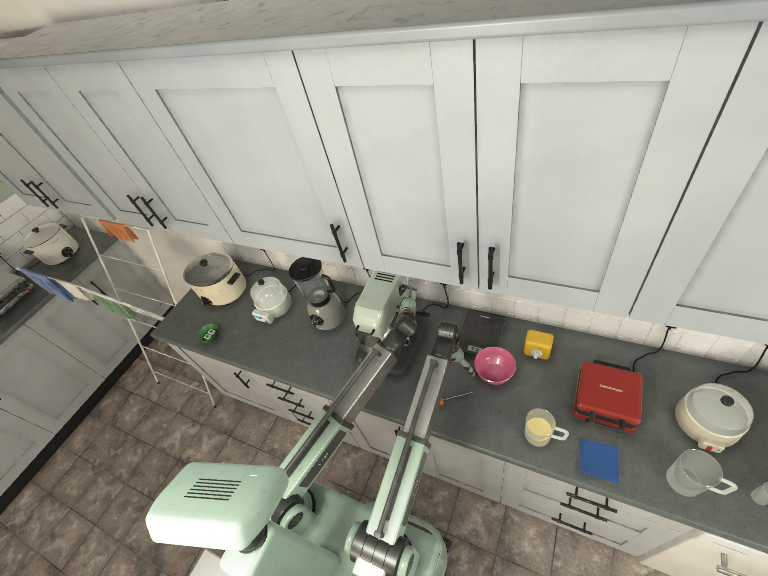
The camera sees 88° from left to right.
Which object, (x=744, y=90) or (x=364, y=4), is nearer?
(x=744, y=90)

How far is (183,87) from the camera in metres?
1.068

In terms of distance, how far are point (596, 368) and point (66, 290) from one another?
256.9 centimetres

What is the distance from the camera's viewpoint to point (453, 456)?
1.741 m

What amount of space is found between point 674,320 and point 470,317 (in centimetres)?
86.4

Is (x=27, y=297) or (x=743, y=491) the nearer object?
(x=743, y=491)

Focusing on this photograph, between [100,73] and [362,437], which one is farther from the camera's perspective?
[362,437]

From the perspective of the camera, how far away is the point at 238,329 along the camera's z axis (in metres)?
2.038

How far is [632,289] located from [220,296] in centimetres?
186.5

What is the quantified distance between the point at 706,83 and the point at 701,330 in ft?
2.085

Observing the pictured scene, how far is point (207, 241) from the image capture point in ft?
7.892

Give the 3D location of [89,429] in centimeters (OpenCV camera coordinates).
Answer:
(-217.3, 104.4, 291.5)

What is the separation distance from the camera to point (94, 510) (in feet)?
8.226

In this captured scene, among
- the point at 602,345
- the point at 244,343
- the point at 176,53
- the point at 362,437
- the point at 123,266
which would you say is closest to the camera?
the point at 176,53

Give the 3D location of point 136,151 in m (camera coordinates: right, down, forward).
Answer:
(-0.878, -0.484, 1.402)

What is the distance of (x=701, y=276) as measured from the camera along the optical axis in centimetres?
88.5

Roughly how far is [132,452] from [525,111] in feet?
10.398

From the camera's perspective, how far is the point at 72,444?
2.858 metres

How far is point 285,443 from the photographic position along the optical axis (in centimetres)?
255.4

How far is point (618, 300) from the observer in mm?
1023

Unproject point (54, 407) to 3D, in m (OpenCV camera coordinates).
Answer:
(-2.286, 0.829, 2.740)

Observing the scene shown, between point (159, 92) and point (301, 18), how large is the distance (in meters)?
0.524

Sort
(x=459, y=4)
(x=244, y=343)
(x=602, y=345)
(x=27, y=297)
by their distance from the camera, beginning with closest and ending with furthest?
(x=459, y=4) → (x=602, y=345) → (x=244, y=343) → (x=27, y=297)
